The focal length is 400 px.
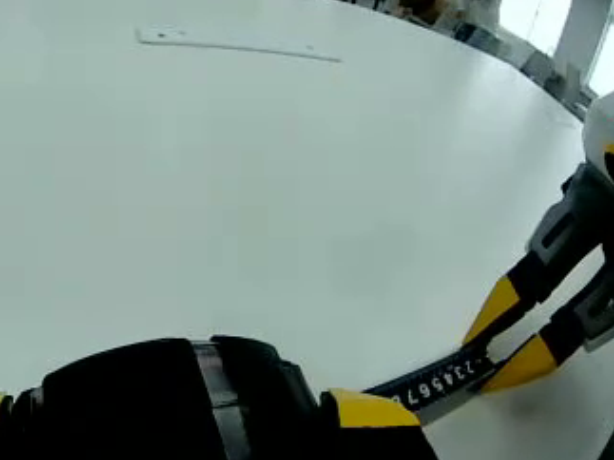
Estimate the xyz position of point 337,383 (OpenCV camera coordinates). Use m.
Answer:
(0.018, 0.074, 0.188)

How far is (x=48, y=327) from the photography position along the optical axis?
0.152 metres

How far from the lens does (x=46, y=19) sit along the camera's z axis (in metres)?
0.399

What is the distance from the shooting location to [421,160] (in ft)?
1.249

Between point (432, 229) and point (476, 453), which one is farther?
point (432, 229)

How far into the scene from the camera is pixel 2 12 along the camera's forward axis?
1.288 ft

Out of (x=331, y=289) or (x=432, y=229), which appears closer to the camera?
(x=331, y=289)

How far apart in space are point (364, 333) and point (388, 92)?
0.373 m

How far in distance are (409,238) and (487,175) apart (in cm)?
19.1

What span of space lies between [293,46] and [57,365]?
0.498 m

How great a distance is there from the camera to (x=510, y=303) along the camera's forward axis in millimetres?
227

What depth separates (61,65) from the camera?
318 mm

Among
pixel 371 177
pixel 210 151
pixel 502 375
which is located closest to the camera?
pixel 502 375

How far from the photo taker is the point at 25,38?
343mm

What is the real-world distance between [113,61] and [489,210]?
15.77 inches

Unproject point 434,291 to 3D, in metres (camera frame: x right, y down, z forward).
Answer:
(0.086, 0.040, 0.255)

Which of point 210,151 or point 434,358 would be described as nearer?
point 434,358

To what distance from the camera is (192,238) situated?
221 millimetres

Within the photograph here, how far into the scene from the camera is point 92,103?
0.284 meters

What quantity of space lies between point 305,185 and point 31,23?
1.395 ft

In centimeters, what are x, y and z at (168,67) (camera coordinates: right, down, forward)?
(-13.5, -16.7, 36.8)

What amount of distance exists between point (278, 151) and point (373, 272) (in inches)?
4.94

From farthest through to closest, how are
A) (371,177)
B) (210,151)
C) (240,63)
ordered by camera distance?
1. (240,63)
2. (371,177)
3. (210,151)
